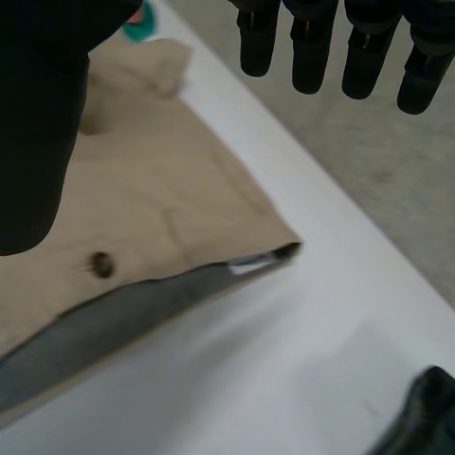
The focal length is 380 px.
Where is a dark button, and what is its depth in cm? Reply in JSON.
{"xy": [103, 264], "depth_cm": 25.5}
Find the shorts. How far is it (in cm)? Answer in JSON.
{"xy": [150, 181], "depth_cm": 33.0}
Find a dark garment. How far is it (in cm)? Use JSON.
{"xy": [452, 417], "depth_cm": 29.2}
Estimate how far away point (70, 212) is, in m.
0.266
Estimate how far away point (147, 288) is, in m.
0.267
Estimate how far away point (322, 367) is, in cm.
32.0
